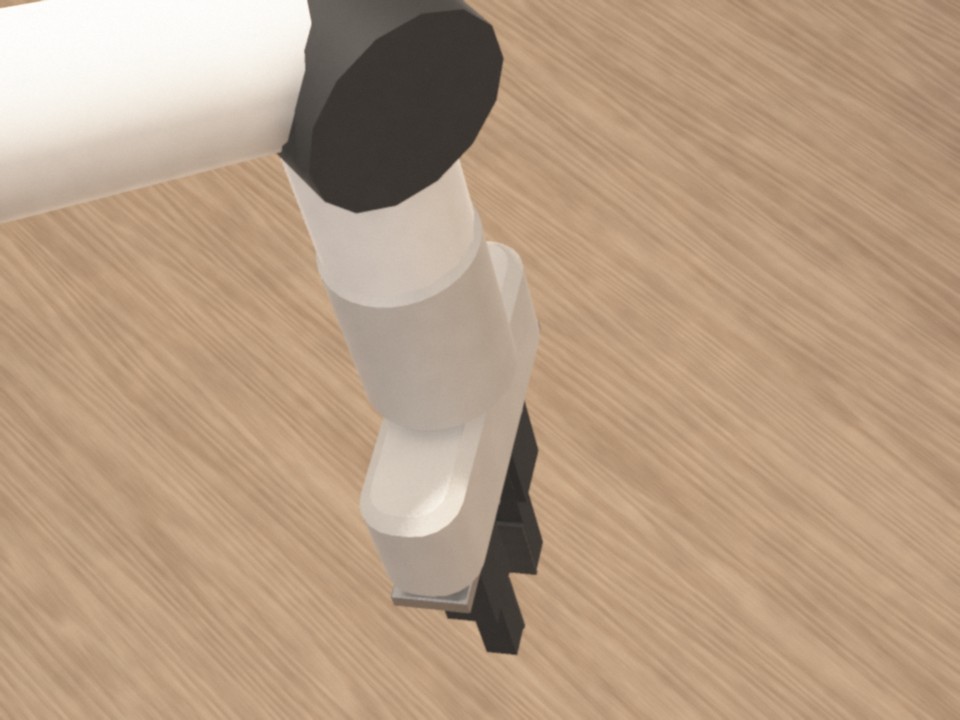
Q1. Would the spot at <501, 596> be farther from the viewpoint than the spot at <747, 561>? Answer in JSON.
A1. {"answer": false}

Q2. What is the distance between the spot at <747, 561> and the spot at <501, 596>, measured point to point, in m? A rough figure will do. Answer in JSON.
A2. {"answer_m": 1.3}

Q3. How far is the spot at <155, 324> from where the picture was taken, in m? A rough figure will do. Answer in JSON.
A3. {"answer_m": 2.1}

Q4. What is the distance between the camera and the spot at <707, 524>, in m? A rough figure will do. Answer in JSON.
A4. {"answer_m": 1.9}

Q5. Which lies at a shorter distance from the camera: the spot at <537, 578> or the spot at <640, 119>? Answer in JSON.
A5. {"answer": "spot at <537, 578>"}

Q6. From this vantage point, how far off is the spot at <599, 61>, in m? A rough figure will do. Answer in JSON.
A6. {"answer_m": 2.3}

